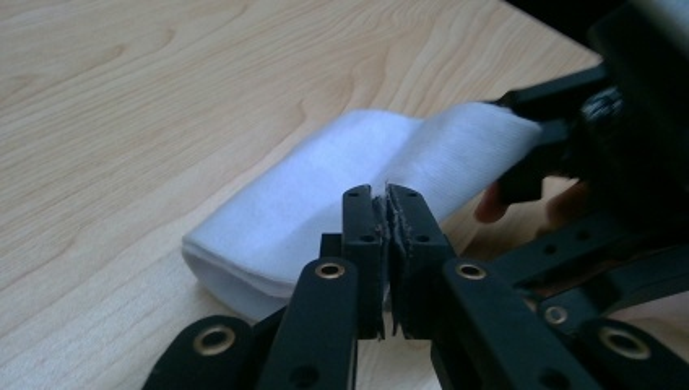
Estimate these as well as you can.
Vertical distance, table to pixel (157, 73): 0 mm
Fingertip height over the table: 53 mm
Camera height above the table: 144 mm
